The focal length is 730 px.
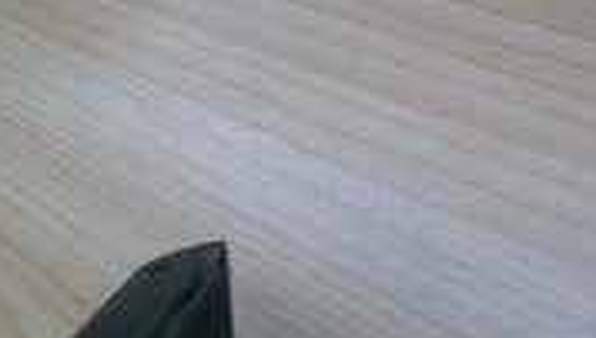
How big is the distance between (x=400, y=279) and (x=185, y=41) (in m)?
0.066

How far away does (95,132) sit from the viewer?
136mm

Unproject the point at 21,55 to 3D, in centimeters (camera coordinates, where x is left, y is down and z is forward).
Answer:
(5.2, -2.1, 15.0)

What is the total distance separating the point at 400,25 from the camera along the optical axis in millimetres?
143

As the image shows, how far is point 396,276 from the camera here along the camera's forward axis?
112 mm

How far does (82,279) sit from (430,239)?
0.181 ft

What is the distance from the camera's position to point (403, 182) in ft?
0.401

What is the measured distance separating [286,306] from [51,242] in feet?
0.133

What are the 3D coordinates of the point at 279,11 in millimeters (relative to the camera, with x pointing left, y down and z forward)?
(3, -31, 149)

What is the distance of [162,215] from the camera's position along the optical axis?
0.407 ft

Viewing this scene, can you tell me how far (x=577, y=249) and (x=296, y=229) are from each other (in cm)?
4.5

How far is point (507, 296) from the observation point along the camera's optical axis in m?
0.108

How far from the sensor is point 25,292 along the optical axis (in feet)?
0.391

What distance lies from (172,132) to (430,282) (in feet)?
0.177

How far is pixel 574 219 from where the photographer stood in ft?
0.373

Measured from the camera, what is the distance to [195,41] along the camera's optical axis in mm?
147

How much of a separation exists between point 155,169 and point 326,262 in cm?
3.5

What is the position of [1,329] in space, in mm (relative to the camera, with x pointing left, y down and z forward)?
(44, 25, 116)
